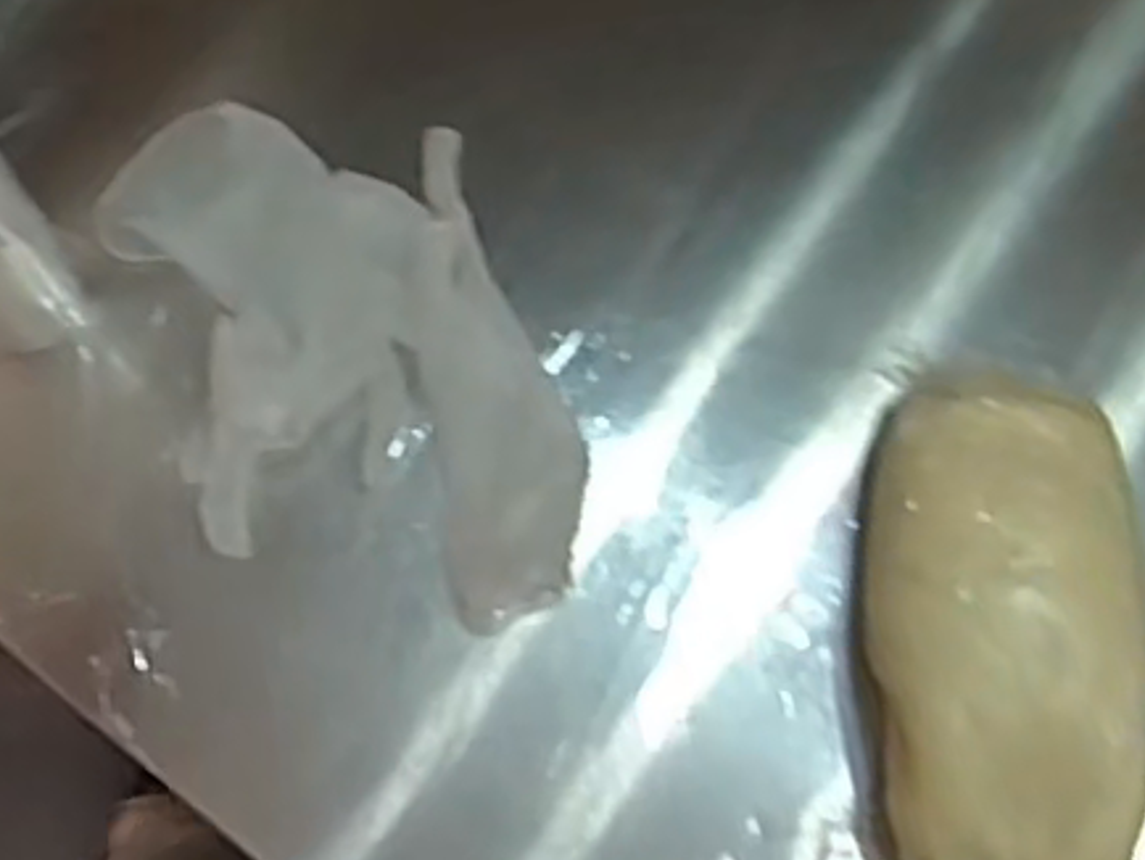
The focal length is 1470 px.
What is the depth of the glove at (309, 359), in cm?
60.7
